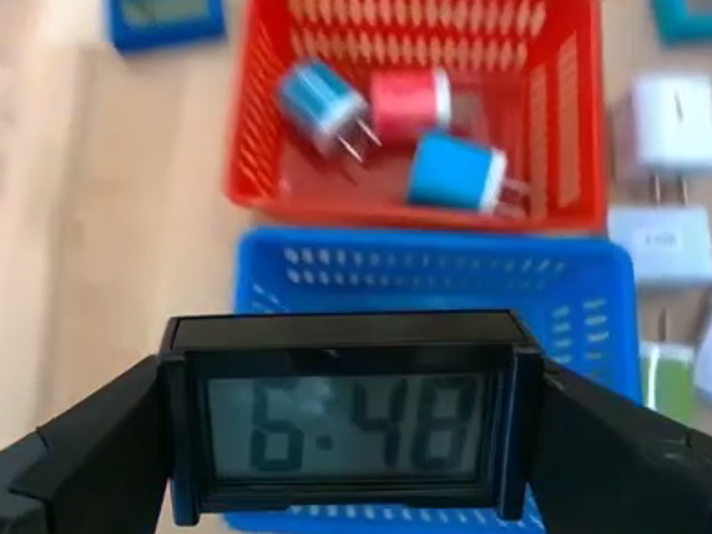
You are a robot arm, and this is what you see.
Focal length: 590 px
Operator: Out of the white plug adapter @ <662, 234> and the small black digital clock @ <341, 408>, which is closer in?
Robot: small black digital clock
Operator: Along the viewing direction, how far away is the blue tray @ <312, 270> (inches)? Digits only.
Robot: 10.3
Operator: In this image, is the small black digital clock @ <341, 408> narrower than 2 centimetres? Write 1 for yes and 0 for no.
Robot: 0
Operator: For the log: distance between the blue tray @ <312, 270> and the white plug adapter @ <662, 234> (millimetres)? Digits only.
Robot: 158
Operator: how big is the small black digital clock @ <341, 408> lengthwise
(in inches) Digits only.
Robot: 2.3
